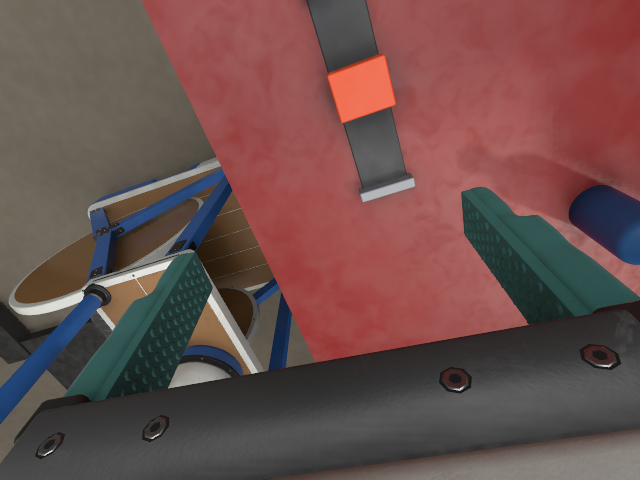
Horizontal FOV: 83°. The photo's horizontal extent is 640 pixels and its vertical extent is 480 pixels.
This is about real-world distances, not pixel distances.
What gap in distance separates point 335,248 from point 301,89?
7.96 inches

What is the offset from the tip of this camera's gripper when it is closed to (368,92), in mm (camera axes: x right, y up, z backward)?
(45, 146, -206)

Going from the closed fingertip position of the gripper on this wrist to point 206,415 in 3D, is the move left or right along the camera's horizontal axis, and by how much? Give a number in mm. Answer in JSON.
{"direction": "left", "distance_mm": 23}

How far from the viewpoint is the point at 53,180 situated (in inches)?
58.55

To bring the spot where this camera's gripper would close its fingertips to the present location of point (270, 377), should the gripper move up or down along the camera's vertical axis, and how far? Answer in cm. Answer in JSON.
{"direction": "down", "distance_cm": 2.4}

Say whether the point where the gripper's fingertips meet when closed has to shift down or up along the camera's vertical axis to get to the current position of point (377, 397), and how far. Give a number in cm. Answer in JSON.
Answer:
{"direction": "down", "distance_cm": 2.3}

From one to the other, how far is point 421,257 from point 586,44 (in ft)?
0.94

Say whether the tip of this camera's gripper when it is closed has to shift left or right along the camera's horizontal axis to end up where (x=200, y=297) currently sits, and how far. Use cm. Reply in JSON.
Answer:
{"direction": "left", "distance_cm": 5.2}

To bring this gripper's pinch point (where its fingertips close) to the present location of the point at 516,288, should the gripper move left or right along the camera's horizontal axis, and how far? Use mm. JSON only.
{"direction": "right", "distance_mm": 53}

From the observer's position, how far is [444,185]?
0.44 meters

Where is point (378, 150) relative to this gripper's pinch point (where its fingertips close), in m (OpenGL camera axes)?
(0.064, 0.104, -0.267)

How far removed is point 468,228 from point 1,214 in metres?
2.02

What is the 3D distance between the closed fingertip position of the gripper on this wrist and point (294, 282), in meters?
0.37

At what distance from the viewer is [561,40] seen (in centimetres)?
36.9

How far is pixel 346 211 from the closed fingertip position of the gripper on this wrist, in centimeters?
31.3

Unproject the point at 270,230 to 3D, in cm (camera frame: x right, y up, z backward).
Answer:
(-6.5, 1.2, -47.5)

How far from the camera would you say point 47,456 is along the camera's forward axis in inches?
2.48

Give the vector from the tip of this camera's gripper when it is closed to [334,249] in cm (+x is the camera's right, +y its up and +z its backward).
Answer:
(1.6, -1.2, -33.6)

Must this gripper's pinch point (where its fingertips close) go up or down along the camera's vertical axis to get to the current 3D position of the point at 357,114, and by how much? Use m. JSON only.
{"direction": "up", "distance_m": 0.128}

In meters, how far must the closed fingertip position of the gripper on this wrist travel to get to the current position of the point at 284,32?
0.30
